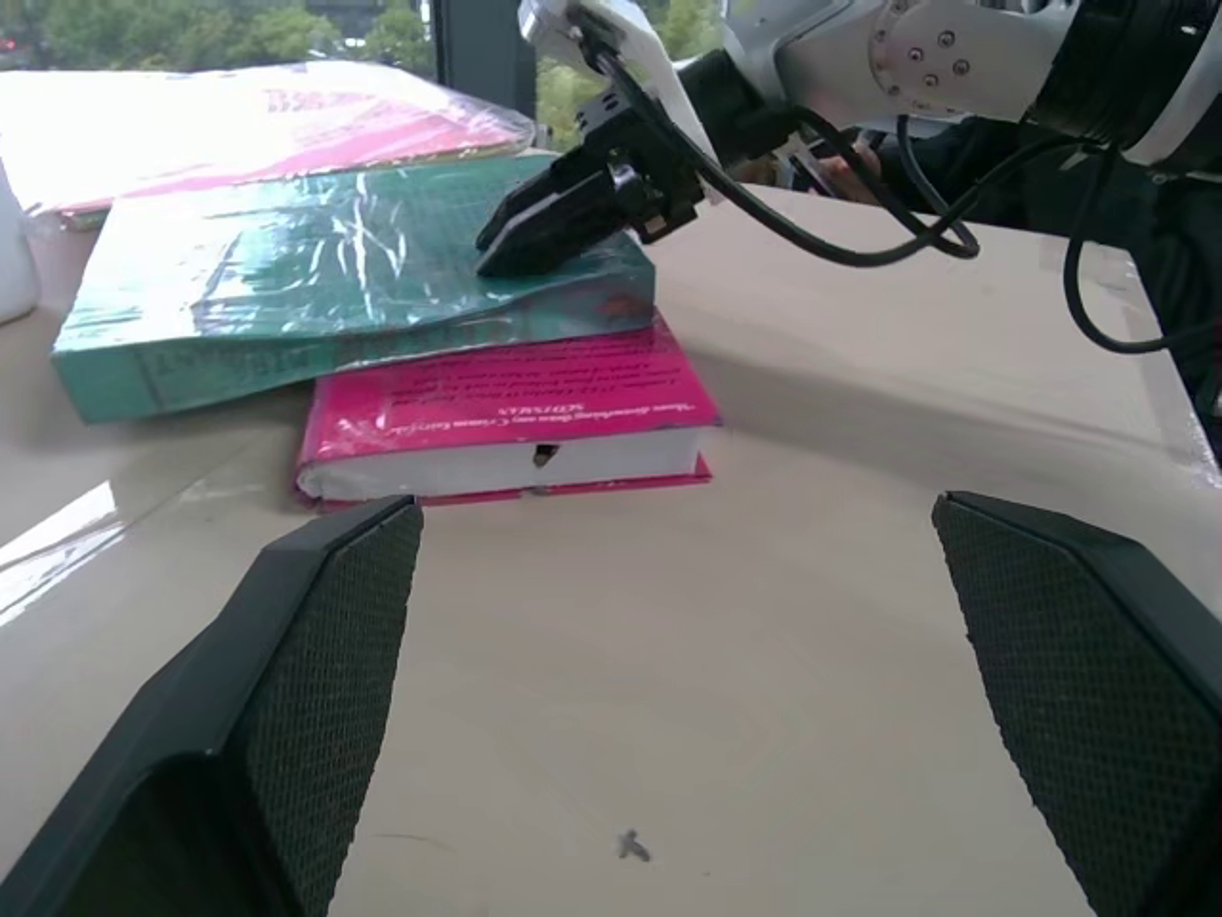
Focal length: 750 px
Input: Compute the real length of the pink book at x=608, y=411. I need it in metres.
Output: 0.155 m
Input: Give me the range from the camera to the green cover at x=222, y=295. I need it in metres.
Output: 0.305 m
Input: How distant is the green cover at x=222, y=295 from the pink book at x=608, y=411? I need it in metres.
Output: 0.167 m
